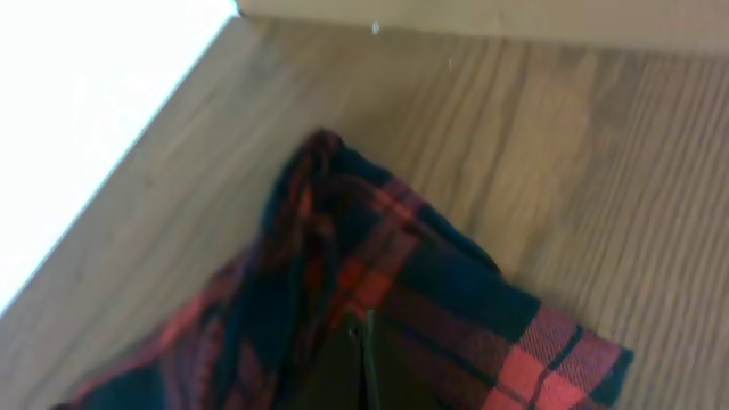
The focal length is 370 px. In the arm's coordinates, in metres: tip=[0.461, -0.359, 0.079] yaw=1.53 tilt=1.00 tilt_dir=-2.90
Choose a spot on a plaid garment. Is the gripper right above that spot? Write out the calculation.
Plaid garment: at (355, 251)
Going straight down, the gripper lands at: (414, 360)
Error right in the picture ≈ -0.023 m
Error up in the picture ≈ 0.046 m
Picture right, in the arm's axes = (cos(yaw), sin(yaw)) = (cos(1.53), sin(1.53)) = (0.041, 0.999)
Picture up, in the arm's axes = (-sin(yaw), cos(yaw)) = (-0.999, 0.041)
Move = error right * picture right + error up * picture up = -0.023 * (0.041, 0.999) + 0.046 * (-0.999, 0.041) = (-0.047, -0.021) m
New position = tip + move = (0.461, -0.359) + (-0.047, -0.021) = (0.414, -0.380) m
Length of the move = sqrt((-0.047)^2 + (-0.021)^2) = 0.051 m
Lined up (within 0.02 m)? 0.051 >= 0.02, so no
